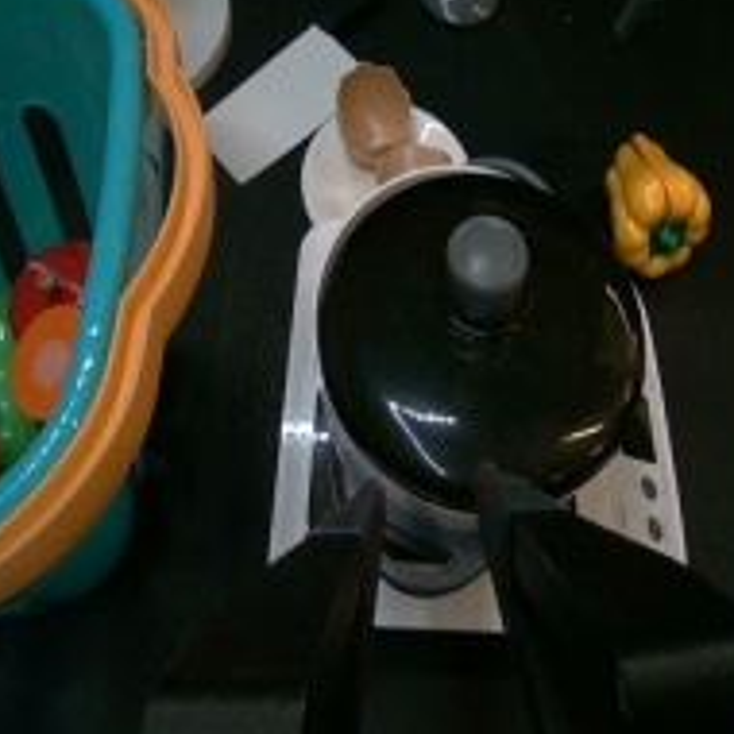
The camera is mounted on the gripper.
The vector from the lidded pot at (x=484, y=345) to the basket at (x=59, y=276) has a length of 18 cm.
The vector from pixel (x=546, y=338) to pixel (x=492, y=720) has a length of 13 cm.
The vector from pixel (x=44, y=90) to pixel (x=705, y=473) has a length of 33 cm.
